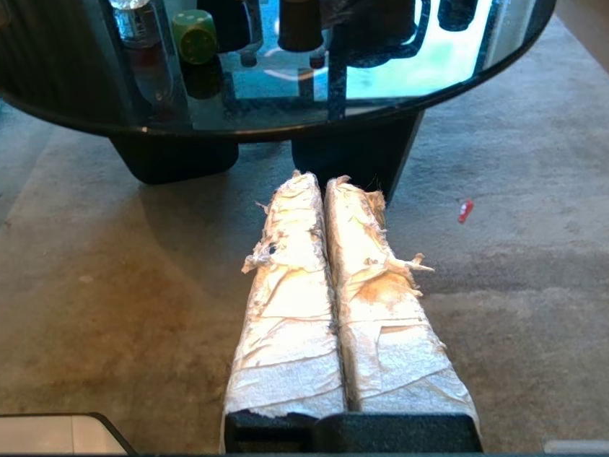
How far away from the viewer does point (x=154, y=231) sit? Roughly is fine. Approximately 96 centimetres.
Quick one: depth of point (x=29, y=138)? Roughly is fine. Approximately 117 centimetres.
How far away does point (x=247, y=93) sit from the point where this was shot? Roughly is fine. Approximately 53 centimetres.
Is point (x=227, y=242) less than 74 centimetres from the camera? No.
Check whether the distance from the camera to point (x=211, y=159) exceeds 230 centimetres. No.
